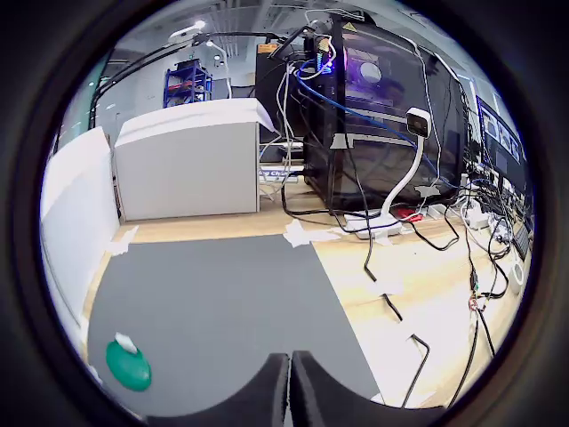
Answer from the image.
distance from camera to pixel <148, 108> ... 3578 mm
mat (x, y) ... <223, 303>
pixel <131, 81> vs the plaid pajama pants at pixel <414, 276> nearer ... not in view
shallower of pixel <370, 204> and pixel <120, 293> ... pixel <120, 293>
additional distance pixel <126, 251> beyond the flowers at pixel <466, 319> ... can't see any flowers
